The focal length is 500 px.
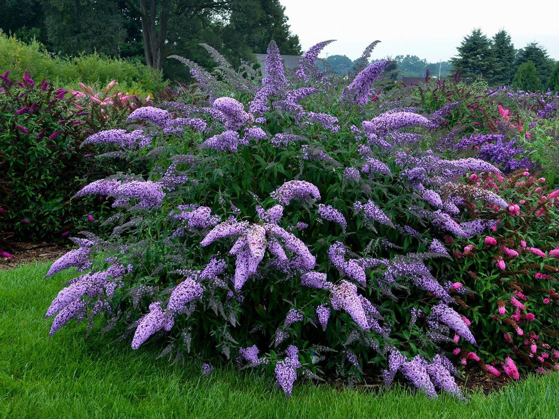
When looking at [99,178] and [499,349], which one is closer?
[499,349]

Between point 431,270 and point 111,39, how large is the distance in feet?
116

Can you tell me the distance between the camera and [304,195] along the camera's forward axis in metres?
3.31

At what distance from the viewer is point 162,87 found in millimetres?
20268

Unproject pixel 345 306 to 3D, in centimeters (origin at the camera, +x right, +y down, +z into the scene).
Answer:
(41, 60, 307)

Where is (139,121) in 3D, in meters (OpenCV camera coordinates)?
(-1.64, -1.03, 5.88)

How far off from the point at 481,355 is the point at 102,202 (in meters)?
5.42

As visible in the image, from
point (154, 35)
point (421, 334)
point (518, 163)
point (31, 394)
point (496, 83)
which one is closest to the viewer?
point (31, 394)

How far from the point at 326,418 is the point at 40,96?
635 cm

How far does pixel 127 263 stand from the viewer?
12.4ft

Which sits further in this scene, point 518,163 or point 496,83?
point 496,83

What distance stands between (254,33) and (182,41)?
5.50m

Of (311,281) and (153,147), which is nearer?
(311,281)

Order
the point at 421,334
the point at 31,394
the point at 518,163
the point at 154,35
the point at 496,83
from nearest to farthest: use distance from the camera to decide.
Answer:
1. the point at 31,394
2. the point at 421,334
3. the point at 518,163
4. the point at 154,35
5. the point at 496,83

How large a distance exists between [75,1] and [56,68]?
67.0 ft

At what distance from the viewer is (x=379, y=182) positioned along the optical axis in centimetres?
375

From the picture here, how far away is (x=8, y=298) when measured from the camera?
15.0 feet

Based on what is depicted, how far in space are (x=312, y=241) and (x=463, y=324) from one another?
1.22 metres

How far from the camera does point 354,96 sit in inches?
159

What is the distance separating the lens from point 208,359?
3.60 metres

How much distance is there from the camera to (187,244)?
12.1 ft

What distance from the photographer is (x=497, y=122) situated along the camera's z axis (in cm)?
731

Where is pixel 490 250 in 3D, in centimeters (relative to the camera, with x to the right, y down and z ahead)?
(176, 35, 411)
